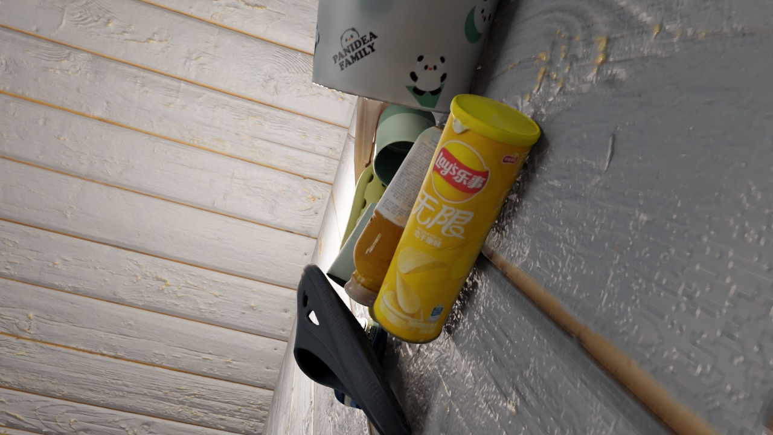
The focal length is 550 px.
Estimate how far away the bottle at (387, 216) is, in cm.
55.2
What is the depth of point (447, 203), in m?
0.433
